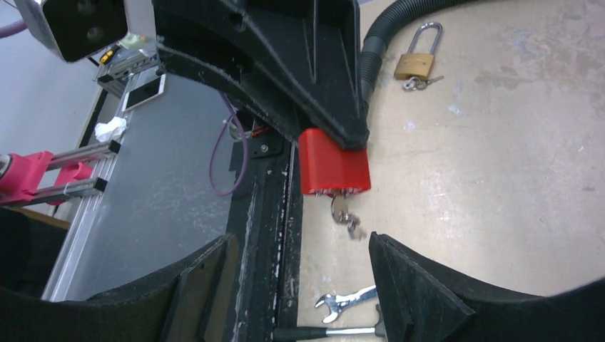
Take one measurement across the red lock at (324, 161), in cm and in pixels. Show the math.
True span ≈ 3.3 cm
Opposite edges: (299, 163), (367, 159)
Span in pixels = √((367 − 299)² + (163 − 159)²) = 68 px
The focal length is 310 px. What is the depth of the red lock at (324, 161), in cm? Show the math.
Distance from the camera = focal length × true span / span in pixels = 310 × 3.3 / 68 = 15.0 cm
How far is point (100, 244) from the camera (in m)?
0.678
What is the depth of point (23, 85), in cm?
225.7
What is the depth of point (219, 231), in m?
0.551
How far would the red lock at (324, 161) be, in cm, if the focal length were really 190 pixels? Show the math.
Distance from the camera = focal length × true span / span in pixels = 190 × 3.3 / 68 = 9.2 cm
